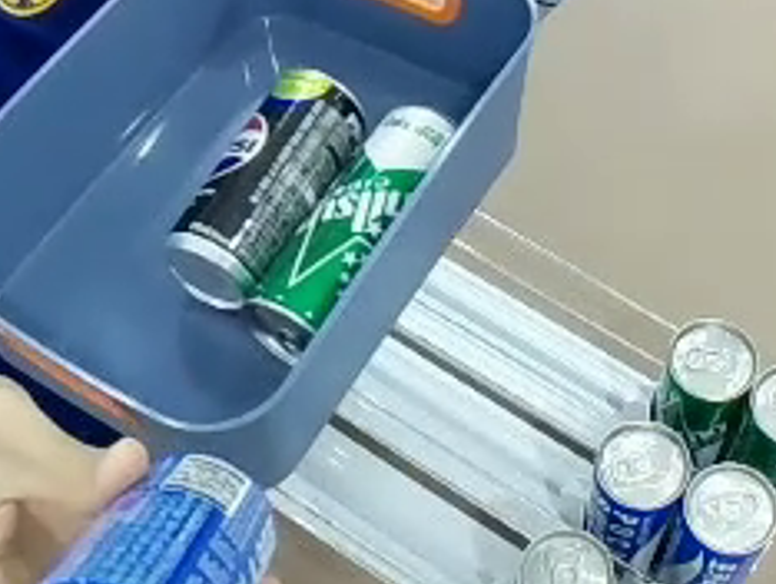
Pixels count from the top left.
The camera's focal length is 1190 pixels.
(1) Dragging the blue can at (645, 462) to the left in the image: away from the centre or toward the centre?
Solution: toward the centre
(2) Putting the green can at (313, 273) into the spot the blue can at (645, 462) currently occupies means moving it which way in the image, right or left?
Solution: right
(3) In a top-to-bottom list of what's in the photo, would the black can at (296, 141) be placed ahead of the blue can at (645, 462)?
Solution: yes
